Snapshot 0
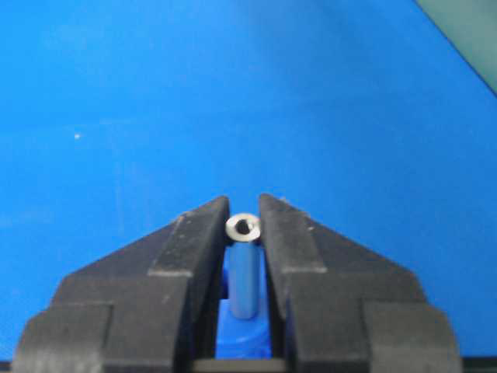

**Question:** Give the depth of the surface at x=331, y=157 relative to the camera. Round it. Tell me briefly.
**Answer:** Somewhere near 30 centimetres.

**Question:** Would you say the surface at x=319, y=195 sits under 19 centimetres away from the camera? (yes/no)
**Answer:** No.

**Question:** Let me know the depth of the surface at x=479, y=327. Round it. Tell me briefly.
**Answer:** 23 centimetres from the camera.

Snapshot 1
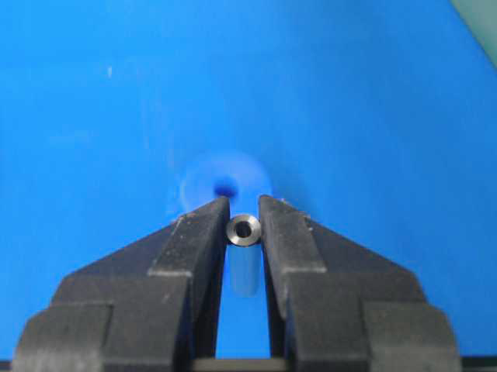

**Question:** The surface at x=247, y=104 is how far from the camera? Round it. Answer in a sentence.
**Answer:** I'd say 38 centimetres.

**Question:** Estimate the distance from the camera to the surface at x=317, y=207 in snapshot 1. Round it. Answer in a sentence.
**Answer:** It's about 32 centimetres away.

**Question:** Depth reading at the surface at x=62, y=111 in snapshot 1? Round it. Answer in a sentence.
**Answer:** That's 37 centimetres.

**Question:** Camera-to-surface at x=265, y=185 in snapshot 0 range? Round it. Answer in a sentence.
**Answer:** I'd say 29 centimetres.

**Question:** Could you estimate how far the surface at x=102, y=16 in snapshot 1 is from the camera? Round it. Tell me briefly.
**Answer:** 43 centimetres.

